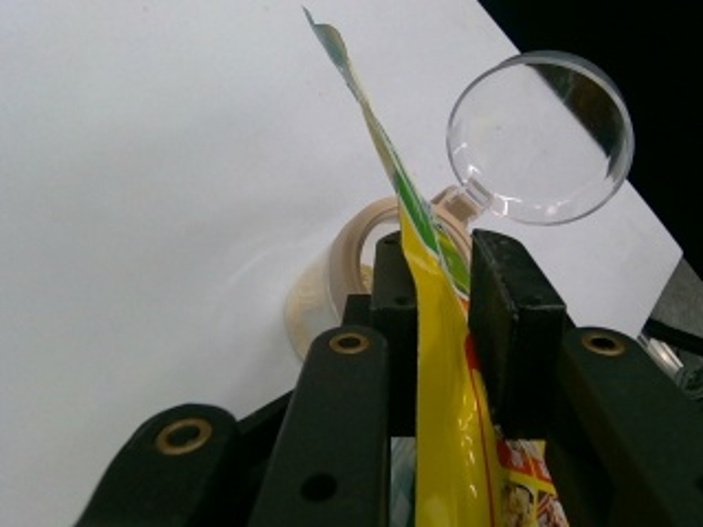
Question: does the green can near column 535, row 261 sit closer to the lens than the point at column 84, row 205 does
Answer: No green can in this image

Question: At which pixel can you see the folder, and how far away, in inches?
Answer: Can't see any folder

